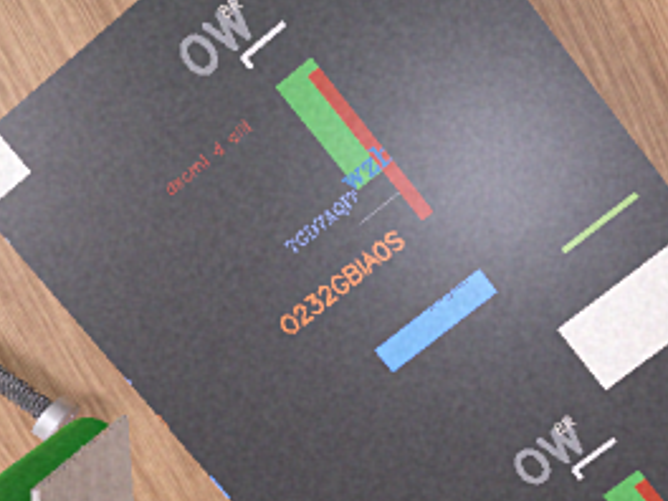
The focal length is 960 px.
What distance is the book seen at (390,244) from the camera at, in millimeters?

277 millimeters

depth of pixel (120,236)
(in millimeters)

292 millimeters

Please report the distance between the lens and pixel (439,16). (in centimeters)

26.7 centimeters

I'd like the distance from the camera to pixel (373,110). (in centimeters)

27.4 centimeters

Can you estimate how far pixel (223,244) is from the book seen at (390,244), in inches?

1.9 inches

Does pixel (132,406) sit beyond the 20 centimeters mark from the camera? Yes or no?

Yes

